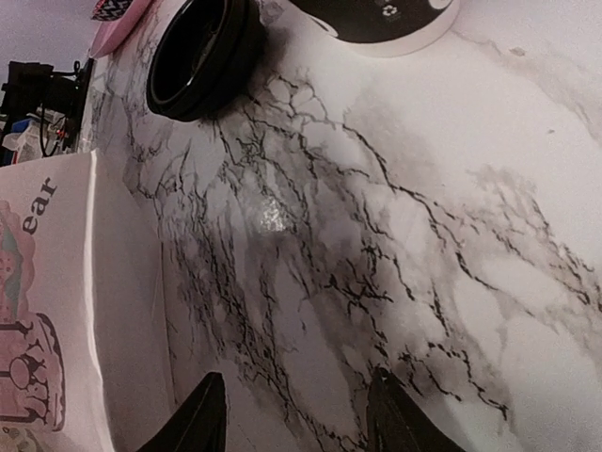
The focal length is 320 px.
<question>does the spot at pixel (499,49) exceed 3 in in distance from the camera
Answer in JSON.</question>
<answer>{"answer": true}</answer>
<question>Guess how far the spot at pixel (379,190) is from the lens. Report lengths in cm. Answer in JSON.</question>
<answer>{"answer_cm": 11.4}</answer>
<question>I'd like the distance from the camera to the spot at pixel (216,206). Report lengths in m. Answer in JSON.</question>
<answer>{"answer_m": 0.167}</answer>
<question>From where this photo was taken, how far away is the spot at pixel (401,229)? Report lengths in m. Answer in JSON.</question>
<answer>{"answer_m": 0.107}</answer>
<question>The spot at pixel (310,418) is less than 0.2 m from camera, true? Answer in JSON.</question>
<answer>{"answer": true}</answer>
